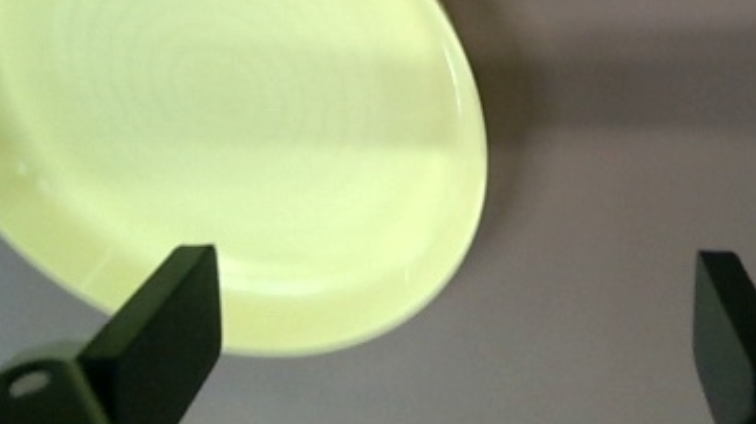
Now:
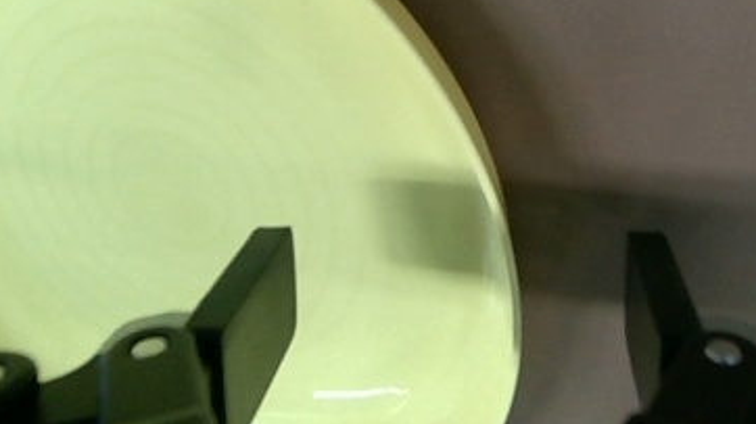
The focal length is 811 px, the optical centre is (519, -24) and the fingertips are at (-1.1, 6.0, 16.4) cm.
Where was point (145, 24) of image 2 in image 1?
out of view
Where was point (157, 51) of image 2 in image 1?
out of view
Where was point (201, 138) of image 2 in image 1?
[240, 47]
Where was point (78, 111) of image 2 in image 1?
[139, 33]
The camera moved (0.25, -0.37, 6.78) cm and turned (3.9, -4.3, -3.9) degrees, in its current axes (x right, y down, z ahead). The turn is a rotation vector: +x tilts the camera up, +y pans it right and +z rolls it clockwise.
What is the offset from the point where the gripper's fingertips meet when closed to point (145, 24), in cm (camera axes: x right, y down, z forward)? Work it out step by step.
In image 1: out of view, so can't triangulate
Estimated depth ≈ 16.9 cm
Right of the camera = (x − centre x) × depth ÷ focal length = (145 − 519) × 16.9 ÷ 811 = -7.8 cm
Down from the camera = (y − centre y) × depth ÷ focal length = (24 − (-24)) × 16.9 ÷ 811 = 1.0 cm
Offset = (right, down, depth) − fingertips = (-7.8, 1.0, 16.9) − (-1.1, 6.0, 16.4) = (-6.7, -5.0, 0.5) cm
Would closing now pinch that exact spot? no
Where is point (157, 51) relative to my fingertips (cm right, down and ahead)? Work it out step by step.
In image 1: out of view, so can't triangulate
Estimated depth ≈ 17.1 cm
Right of the camera = (x − centre x) × depth ÷ focal length = (157 − 519) × 17.1 ÷ 811 = -7.6 cm
Down from the camera = (y − centre y) × depth ÷ focal length = (51 − (-24)) × 17.1 ÷ 811 = 1.6 cm
Offset = (right, down, depth) − fingertips = (-7.6, 1.6, 17.1) − (-1.1, 6.0, 16.4) = (-6.5, -4.4, 0.7) cm
Would closing now pinch that exact spot? no
